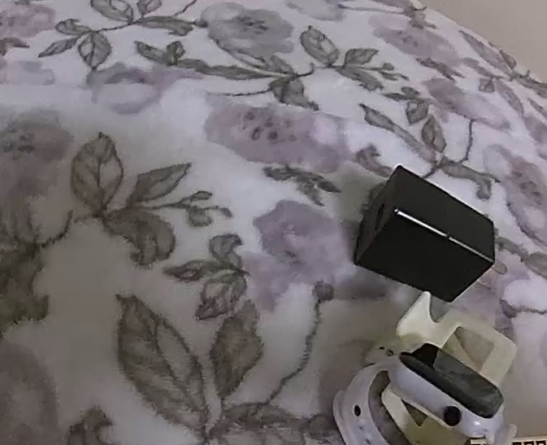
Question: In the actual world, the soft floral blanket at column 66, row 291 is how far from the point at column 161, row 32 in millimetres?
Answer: 199 millimetres

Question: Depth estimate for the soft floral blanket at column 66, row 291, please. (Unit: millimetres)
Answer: 180 millimetres

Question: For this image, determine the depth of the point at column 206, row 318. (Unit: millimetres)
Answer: 186 millimetres

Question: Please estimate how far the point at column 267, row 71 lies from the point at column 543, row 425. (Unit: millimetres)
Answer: 244 millimetres

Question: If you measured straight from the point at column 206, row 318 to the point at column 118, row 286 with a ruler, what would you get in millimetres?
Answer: 37 millimetres

